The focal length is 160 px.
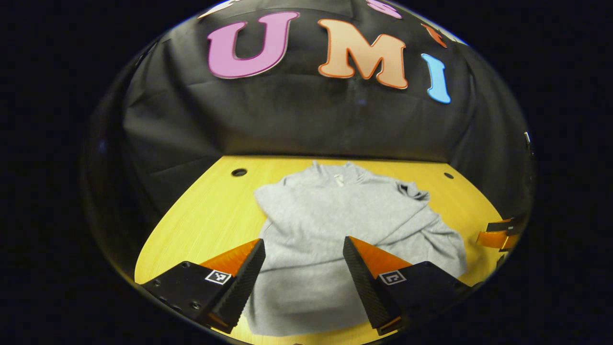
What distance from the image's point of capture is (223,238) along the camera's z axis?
23.6 centimetres

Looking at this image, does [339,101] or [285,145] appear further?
[285,145]

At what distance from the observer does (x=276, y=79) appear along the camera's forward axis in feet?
1.219

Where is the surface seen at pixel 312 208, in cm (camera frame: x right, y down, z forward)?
(1.1, 6.8, 27.2)

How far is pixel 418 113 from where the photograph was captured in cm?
41.2

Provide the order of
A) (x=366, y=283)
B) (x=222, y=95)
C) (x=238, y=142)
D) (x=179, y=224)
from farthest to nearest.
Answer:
(x=238, y=142) → (x=222, y=95) → (x=179, y=224) → (x=366, y=283)

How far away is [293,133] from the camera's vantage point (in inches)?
18.93

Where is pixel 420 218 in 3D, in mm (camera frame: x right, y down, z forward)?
(221, 94, 225)

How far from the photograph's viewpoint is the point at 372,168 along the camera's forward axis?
481 millimetres

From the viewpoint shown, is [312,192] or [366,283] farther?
[312,192]

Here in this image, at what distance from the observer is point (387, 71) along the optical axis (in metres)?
0.339

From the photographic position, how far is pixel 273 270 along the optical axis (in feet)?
0.606

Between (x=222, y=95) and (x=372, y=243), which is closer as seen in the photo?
(x=372, y=243)

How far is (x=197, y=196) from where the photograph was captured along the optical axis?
33.6 cm

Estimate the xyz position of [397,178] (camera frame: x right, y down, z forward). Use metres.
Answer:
(0.291, 0.010, 0.429)

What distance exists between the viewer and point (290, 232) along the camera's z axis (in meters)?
0.214

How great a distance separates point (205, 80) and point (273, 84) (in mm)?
258

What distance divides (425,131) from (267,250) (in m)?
0.673

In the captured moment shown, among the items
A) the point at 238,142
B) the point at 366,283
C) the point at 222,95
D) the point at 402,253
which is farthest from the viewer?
the point at 238,142

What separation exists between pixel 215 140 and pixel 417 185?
73.0cm

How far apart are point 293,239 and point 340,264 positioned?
0.287ft

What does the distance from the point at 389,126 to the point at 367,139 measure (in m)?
0.101

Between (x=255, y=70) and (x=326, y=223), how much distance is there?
0.504m
